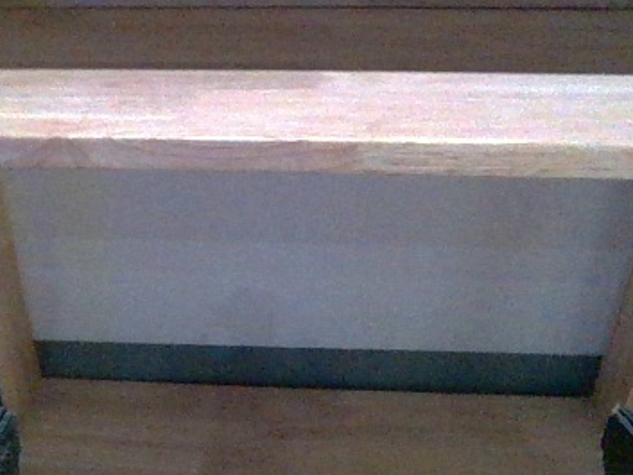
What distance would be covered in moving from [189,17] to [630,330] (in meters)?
0.499

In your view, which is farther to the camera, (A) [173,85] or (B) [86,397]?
(B) [86,397]

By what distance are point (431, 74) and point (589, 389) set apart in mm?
500

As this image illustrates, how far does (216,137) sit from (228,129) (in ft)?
0.037

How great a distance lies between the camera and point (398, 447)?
0.704m

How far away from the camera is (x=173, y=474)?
0.659 m

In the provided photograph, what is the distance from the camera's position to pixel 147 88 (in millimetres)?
388

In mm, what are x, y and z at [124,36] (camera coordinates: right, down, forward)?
(-131, -137, 484)

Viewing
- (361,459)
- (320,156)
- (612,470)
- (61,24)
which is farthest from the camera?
(361,459)

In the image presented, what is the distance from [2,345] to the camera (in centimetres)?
69.3

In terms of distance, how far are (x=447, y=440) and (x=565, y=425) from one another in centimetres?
12.4

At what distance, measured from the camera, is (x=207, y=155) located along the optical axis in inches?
12.86

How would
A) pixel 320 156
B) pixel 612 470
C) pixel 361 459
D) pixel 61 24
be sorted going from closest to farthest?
pixel 612 470, pixel 320 156, pixel 61 24, pixel 361 459

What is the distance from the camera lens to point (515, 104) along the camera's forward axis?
0.374m

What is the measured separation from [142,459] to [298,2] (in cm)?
44.1

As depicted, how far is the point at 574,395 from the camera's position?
0.786 m

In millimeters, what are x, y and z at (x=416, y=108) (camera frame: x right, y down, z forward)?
(49, -64, 365)

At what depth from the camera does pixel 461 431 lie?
0.727 meters

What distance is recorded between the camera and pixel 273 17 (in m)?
0.537

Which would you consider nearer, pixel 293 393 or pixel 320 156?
pixel 320 156

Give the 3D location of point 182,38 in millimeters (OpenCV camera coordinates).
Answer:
(-91, -134, 481)

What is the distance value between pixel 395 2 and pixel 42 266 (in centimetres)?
42.7
